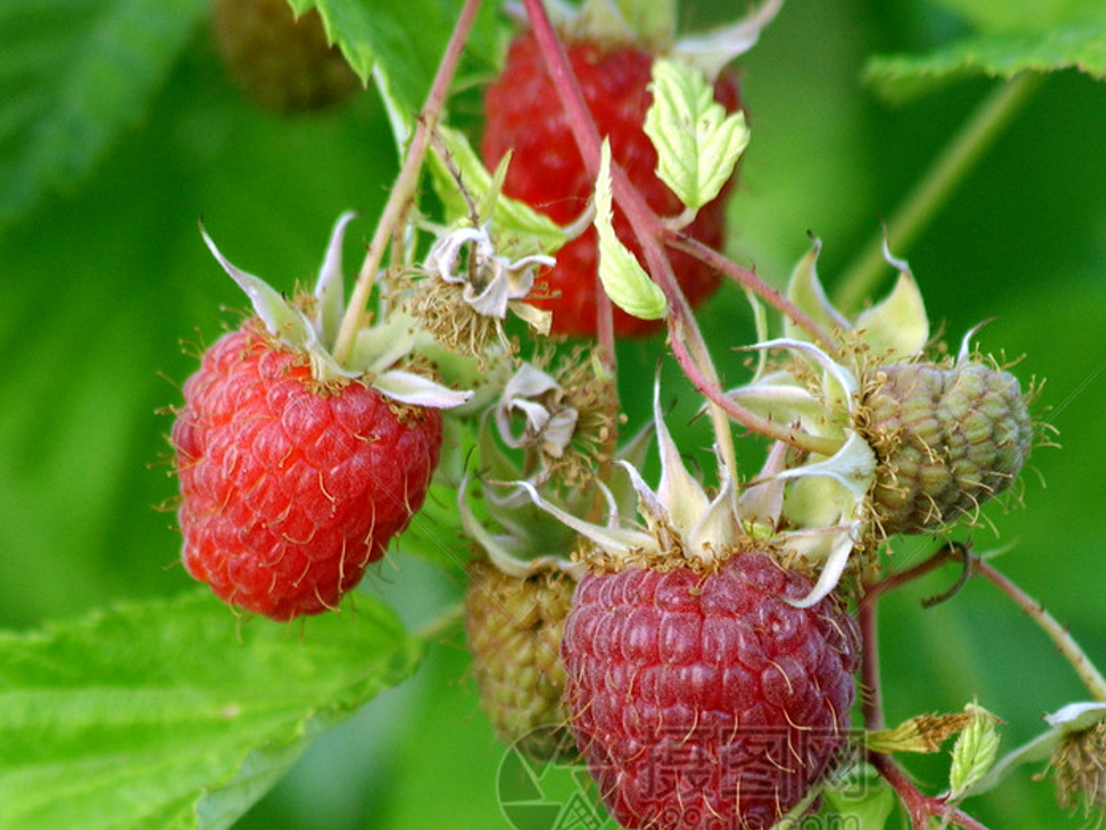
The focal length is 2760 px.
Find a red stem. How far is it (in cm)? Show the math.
Location: (755, 287)
Endpoints: (668, 234), (839, 347)
Apparent size = sqrt((839 - 668)**2 + (347 - 234)**2) = 205 px
Real size ~ 1.3 cm
Distance from the camera = focal length * real size / apparent size = 2760 * 1.3 / 205 = 17.5 cm
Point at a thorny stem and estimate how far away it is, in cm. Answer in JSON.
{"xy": [413, 158], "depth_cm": 17.9}
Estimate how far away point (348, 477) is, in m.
0.179
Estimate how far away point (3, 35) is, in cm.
26.3
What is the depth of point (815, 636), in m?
0.171
